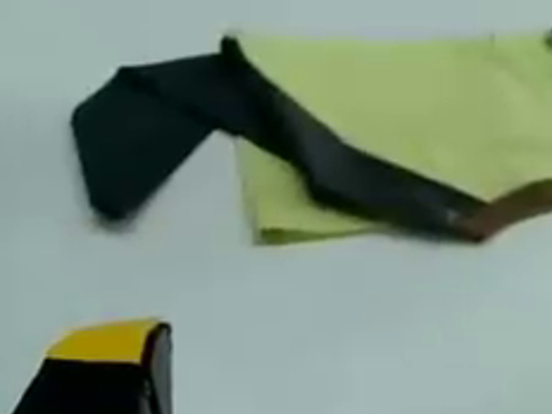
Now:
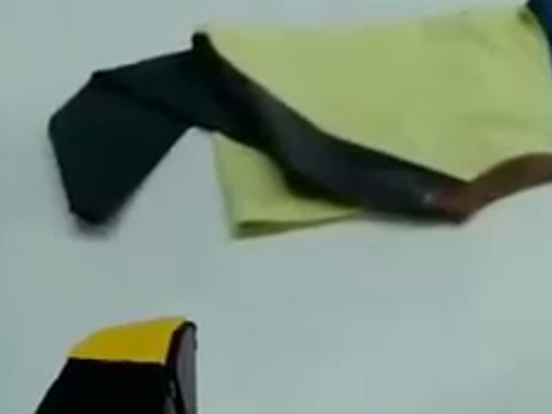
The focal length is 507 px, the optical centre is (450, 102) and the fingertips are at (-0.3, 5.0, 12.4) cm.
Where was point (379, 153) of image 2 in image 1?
[401, 169]
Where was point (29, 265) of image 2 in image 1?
[42, 259]
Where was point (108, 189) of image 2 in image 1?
[129, 186]
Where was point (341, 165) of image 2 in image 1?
[364, 178]
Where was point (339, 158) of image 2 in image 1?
[362, 172]
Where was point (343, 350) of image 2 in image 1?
[357, 362]
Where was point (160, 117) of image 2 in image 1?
[185, 118]
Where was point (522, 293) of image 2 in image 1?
[537, 316]
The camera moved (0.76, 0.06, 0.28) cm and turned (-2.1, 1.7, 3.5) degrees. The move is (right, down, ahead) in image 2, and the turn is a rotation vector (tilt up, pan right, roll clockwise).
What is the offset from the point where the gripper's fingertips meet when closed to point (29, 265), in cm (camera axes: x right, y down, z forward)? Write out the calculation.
Match in image 1: (42, 259)
Lens distortion: too large to triangulate
Estimated depth ≈ 18.7 cm
Right of the camera ≈ -22.1 cm
Down from the camera ≈ 8.6 cm
From the fingertips = (right, down, depth) - fingertips = (-22.1, 8.6, 18.7) - (-0.3, 5.0, 12.4) = (-21.8, 3.6, 6.3) cm
If I closed now, would that point be between the fingertips? no
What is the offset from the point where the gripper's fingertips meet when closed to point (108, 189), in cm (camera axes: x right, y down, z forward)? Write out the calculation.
Match in image 1: (129, 186)
Lens distortion: too large to triangulate
Estimated depth ≈ 23.9 cm
Right of the camera ≈ -19.6 cm
Down from the camera ≈ 5.0 cm
From the fingertips = (right, down, depth) - fingertips = (-19.6, 5.0, 23.9) - (-0.3, 5.0, 12.4) = (-19.3, 0.0, 11.5) cm
If I closed now, would that point be between the fingertips? no
